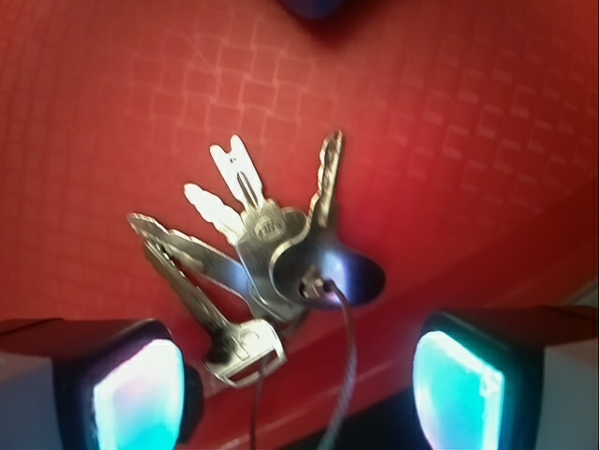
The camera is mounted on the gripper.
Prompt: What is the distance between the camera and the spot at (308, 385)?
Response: 9.2cm.

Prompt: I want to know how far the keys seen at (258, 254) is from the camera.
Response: 9.2cm.

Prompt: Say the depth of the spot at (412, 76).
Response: 8.5cm.

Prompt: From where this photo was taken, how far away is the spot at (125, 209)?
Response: 9.5cm.

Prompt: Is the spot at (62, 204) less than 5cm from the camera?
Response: No.

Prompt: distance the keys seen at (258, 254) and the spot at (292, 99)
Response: 4.6cm.

